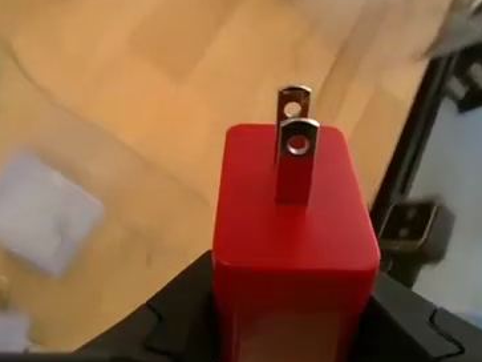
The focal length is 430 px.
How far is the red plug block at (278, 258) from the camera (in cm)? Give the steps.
Actual span ≈ 2.8 cm
Edges: (213, 258), (379, 258)
Apparent span = 379 - 213 = 166 px
Distance = focal length * actual span / apparent span = 430 * 2.8 / 166 = 7.3 cm
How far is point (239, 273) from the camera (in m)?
0.070
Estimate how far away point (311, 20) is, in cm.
37.4
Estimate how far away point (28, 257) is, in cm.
21.4
